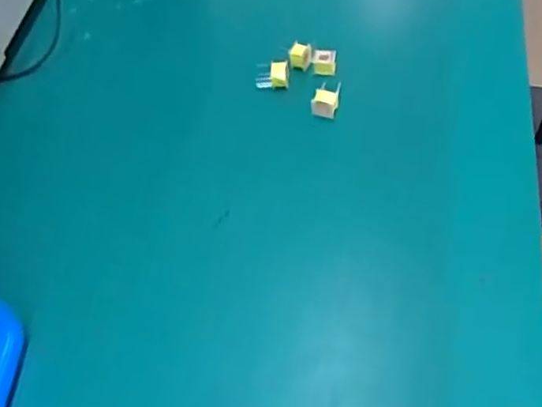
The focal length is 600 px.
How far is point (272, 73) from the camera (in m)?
0.42
